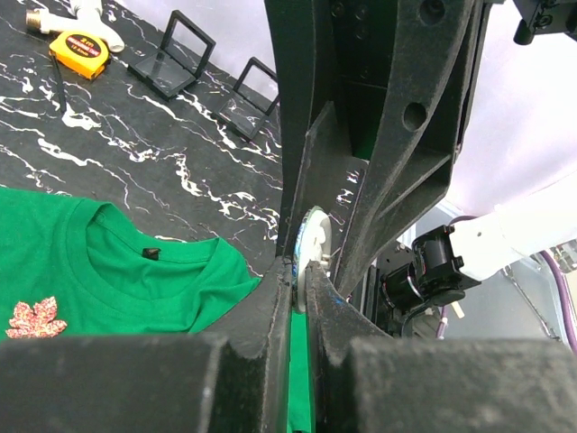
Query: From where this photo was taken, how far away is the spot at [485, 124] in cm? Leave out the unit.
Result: 66.2
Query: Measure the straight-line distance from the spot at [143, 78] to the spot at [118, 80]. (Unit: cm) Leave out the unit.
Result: 3.3
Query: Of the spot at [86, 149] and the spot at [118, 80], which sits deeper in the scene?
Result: spot at [118, 80]
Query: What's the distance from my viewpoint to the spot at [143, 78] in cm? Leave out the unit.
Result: 54.2
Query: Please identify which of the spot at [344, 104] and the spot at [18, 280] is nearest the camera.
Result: spot at [344, 104]
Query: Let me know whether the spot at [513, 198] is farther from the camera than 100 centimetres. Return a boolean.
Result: False
